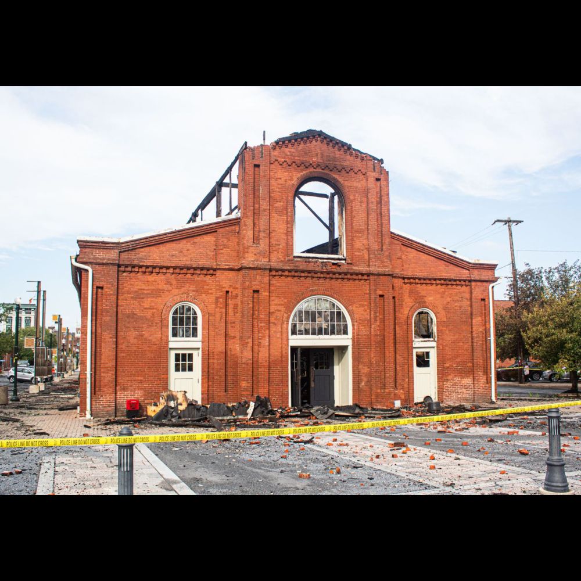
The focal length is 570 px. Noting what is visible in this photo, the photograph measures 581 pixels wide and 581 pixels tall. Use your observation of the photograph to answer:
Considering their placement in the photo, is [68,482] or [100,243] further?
[100,243]

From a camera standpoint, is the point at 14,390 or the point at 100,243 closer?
the point at 100,243

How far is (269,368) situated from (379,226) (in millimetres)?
6652

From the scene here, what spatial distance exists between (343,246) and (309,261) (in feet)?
5.12

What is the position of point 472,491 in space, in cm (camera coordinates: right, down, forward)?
(251, 277, 790)

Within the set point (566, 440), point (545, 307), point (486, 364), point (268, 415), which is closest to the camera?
point (566, 440)

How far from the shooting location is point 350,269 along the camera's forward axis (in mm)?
20406

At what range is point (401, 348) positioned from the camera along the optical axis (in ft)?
69.0

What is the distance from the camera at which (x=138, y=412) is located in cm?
1775

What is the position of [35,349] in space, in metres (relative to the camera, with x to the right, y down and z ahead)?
(-17.06, 3.94, 38.22)

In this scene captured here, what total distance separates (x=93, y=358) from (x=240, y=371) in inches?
181

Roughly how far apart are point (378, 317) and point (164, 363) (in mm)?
7655

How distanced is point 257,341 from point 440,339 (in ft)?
24.3

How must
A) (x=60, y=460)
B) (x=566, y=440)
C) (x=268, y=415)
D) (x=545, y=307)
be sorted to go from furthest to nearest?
(x=545, y=307), (x=268, y=415), (x=566, y=440), (x=60, y=460)

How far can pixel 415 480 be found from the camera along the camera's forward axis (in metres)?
8.70

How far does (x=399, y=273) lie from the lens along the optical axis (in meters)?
21.3

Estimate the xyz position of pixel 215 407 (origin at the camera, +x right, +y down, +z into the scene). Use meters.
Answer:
(-2.32, 3.62, 17.67)

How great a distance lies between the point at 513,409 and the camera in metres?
12.9

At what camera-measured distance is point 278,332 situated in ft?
63.3

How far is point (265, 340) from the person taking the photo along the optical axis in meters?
19.0

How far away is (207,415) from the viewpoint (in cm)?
1722

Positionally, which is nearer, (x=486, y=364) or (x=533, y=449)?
(x=533, y=449)

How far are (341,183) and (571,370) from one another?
45.0ft
